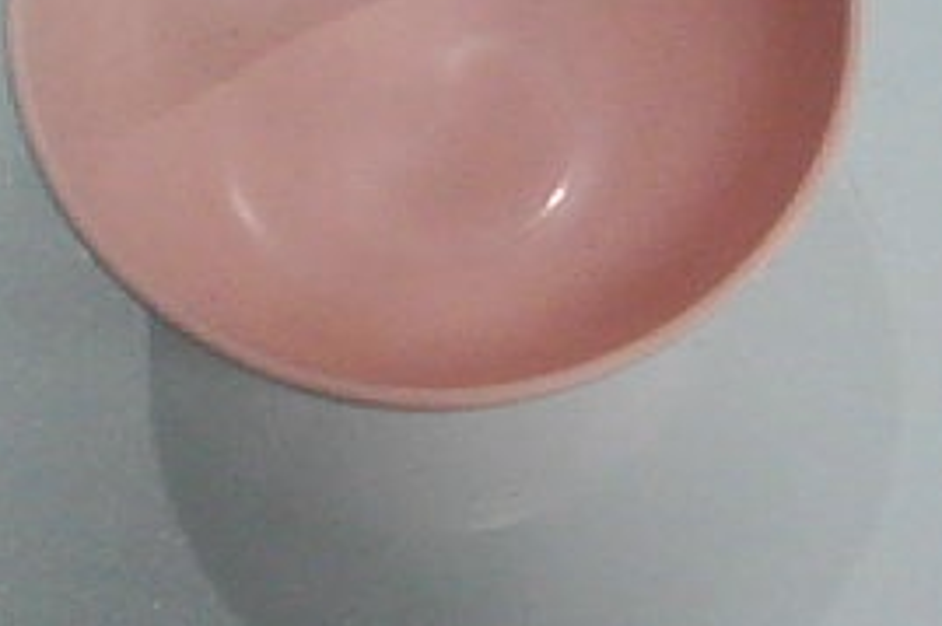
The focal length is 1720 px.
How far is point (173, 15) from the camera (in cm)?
30.6
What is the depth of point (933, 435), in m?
0.310
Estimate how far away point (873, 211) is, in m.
0.323
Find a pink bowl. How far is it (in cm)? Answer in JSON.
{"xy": [428, 5], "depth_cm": 32.5}
